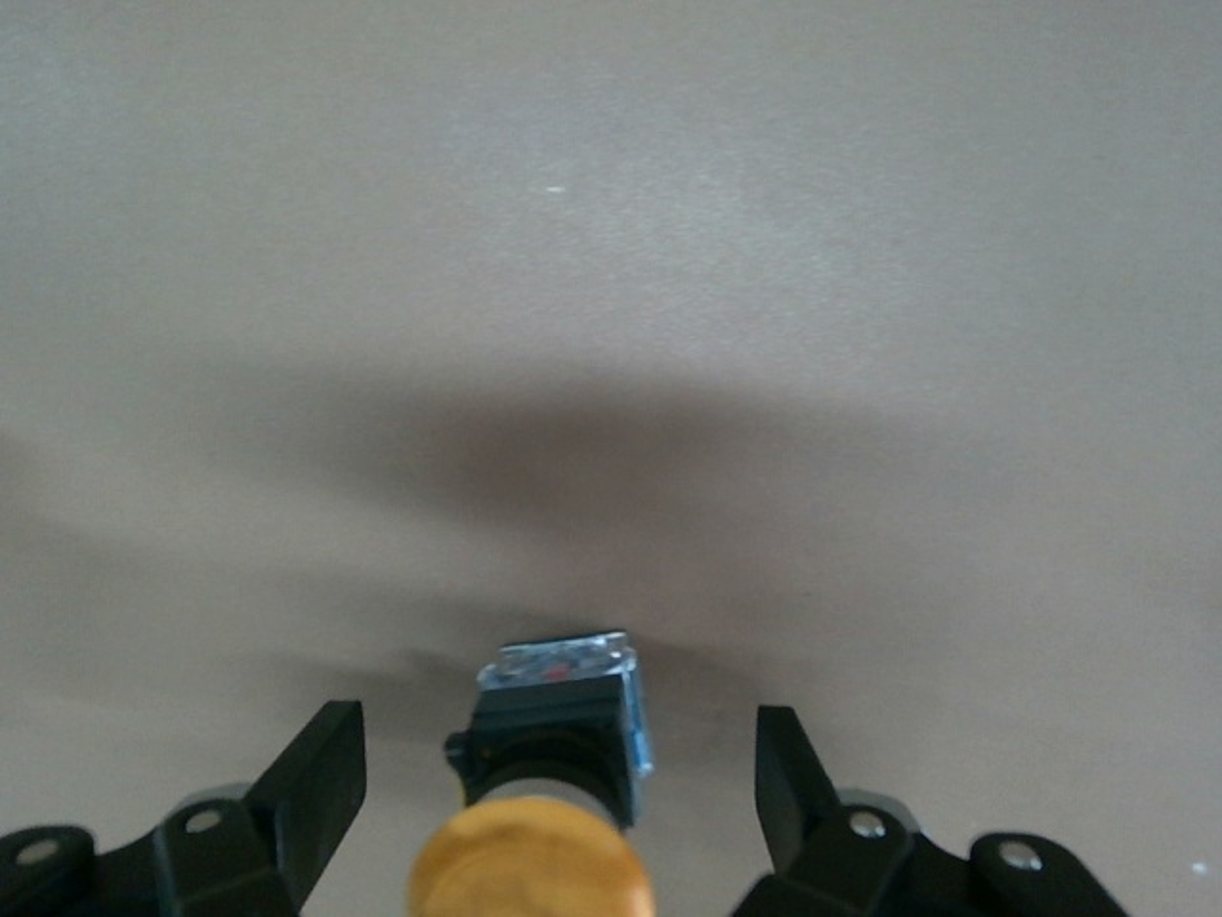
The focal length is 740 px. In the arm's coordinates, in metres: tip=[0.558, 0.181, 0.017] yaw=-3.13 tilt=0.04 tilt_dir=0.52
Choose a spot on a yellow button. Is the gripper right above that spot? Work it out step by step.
Yellow button: pixel (545, 810)
Where the gripper would land: (575, 685)
Error right in the picture: about 0.001 m
Error up in the picture: about 0.013 m (measured in the arm's xy plane; from this camera angle, the point appears below the landing spot)
Picture right, in the arm's axes = (cos(yaw), sin(yaw)) = (cos(-3.13), sin(-3.13)) = (-1.000, -0.012)
Picture up, in the arm's axes = (-sin(yaw), cos(yaw)) = (0.012, -1.000)
Move = error right * picture right + error up * picture up = 0.001 * (-1.000, -0.012) + 0.013 * (0.012, -1.000) = (-0.001, -0.013) m
New position = tip + move = (0.558, 0.181) + (-0.001, -0.013) = (0.557, 0.168) m
Length of the move = sqrt((-0.001)^2 + (-0.013)^2) = 0.013 m
Lined up (within 0.02 m)? 0.013 < 0.02, so yes
